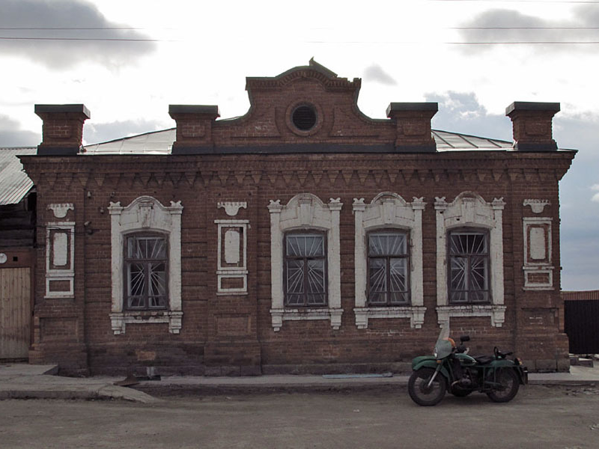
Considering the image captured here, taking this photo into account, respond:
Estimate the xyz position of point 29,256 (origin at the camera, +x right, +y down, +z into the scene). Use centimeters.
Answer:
(-553, 65, 1438)

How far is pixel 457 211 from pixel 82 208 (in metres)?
7.45

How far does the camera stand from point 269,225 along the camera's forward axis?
45.7 ft

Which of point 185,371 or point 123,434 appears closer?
point 123,434

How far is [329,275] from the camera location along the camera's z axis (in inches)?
549

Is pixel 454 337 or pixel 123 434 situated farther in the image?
pixel 454 337

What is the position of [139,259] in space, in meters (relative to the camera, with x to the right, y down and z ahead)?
(-3.18, 0.69, 13.98)

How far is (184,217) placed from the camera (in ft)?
45.8

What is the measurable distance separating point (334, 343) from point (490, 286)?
11.0ft

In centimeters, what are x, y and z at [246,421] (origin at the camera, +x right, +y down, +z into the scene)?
(-74, 275, 980)

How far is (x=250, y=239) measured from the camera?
13.8 m

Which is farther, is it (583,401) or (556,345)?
(556,345)

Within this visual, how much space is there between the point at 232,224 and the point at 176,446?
6079mm

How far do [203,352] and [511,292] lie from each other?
20.6 ft

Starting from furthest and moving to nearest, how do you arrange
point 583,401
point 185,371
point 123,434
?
point 185,371 > point 583,401 > point 123,434

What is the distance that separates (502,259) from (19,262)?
9.80m

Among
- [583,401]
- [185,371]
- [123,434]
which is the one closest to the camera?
[123,434]

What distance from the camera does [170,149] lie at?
14656mm

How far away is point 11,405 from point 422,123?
914cm

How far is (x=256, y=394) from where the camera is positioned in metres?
12.5

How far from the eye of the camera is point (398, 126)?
14219mm

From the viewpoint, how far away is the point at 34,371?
13.0 meters

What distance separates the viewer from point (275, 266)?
13867mm
